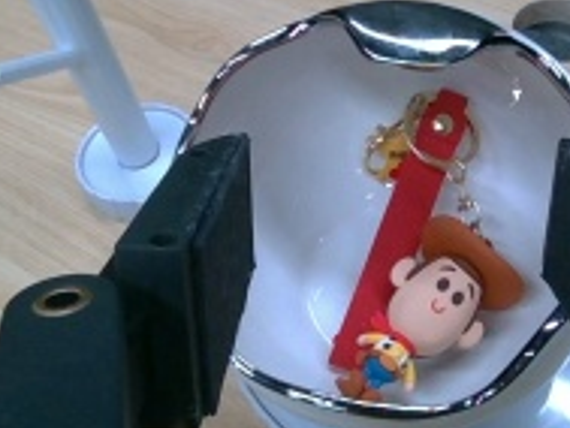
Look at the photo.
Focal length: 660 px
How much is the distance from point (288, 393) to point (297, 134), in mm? about 105 mm
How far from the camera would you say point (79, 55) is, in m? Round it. about 0.25 m
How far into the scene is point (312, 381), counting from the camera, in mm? about 220 mm
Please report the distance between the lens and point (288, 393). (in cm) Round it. about 18 cm
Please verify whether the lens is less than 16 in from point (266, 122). yep
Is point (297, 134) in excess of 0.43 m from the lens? nope
